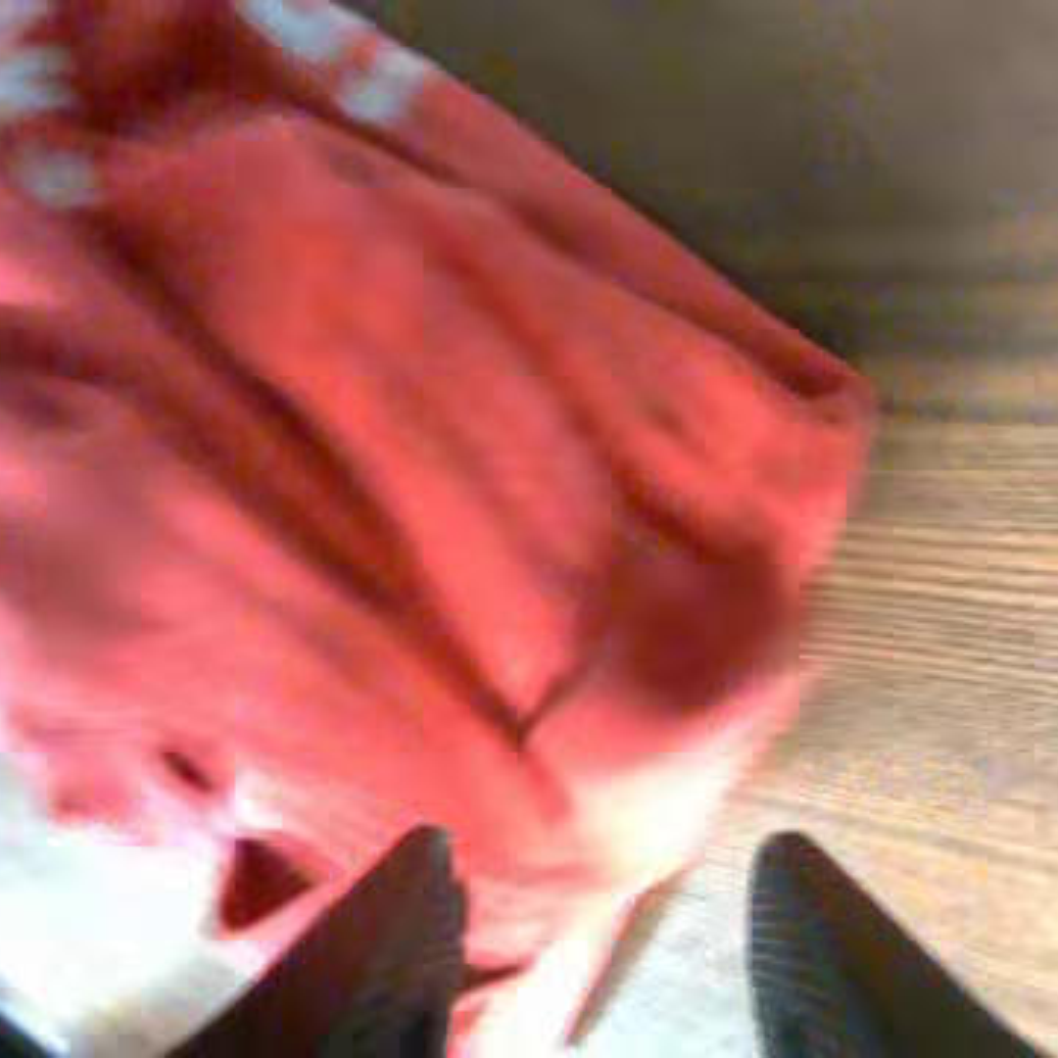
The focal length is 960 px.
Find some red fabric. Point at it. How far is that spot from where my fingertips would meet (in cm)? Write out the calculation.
Where the fingertips would meet: at (600, 875), depth ≈ 9.5 cm
Red fabric: at (360, 468), depth ≈ 15.9 cm
Ahead = object depth - fingertip depth = 15.9 - 9.5 = 6.4 cm
Right of the fingertips ≈ -4.0 cm
Down from the fingertips ≈ -4.4 cm
Total distance = √(ahead² + right² + down²) = √(6.4² + (-4.0)² + (-4.4)²) = 8.7 cm
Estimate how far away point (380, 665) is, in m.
0.157
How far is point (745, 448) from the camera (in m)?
0.141
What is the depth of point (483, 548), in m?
0.155
